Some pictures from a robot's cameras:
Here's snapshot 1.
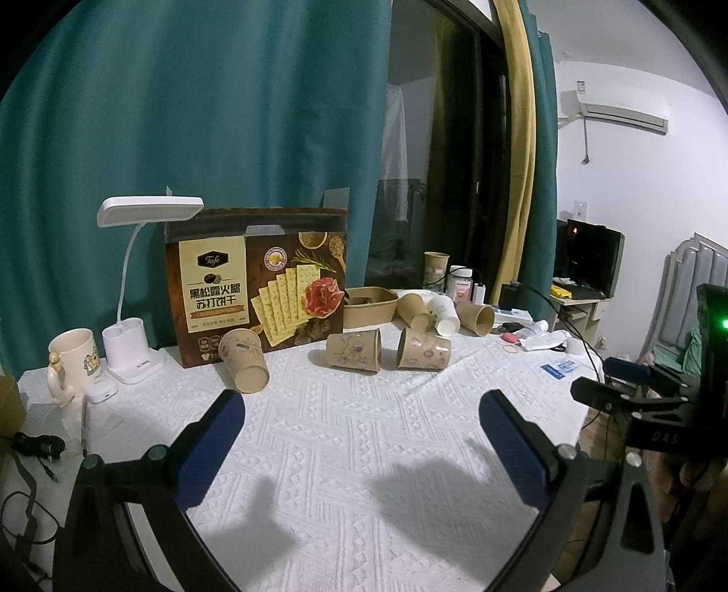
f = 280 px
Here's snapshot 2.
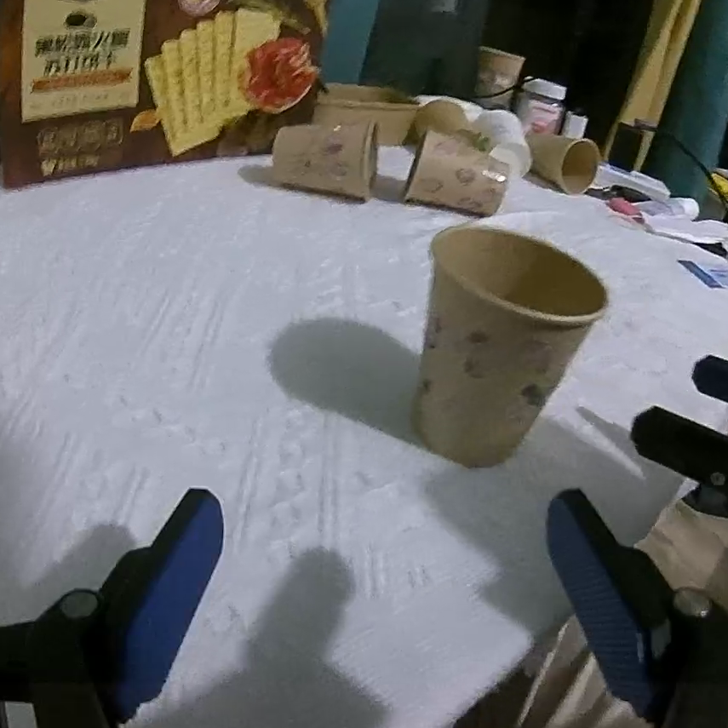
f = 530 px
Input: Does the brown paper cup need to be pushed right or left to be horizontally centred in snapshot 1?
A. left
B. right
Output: B
